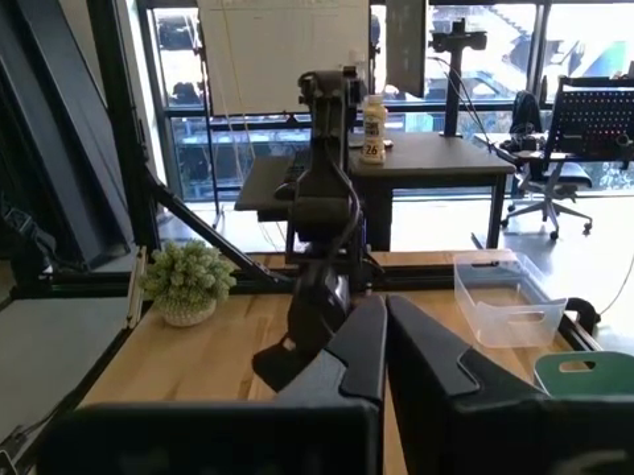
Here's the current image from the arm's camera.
From point (x=61, y=276), how far is point (x=164, y=20)? Give it in metres. Roughly 3.18 meters.
From point (x=337, y=50), how far is point (x=64, y=226)? Give it in metres. Roughly 2.19 meters.
From point (x=308, y=65), how far is point (x=91, y=103)? Give it in metres. Roughly 1.53 meters.
Work out how far point (x=164, y=20) is from the camera's viewpoint. Give it in metres. Roughly 3.45 meters from the viewpoint.
How far back from the lens is point (x=159, y=244)? Give it in metres. About 0.82 meters from the camera.
What's the distance from my viewpoint to point (x=337, y=50)? Give it in metres. About 3.16 meters.
What's the camera depth reading for point (x=61, y=276)? Give it in metres. Depth: 0.91 meters.
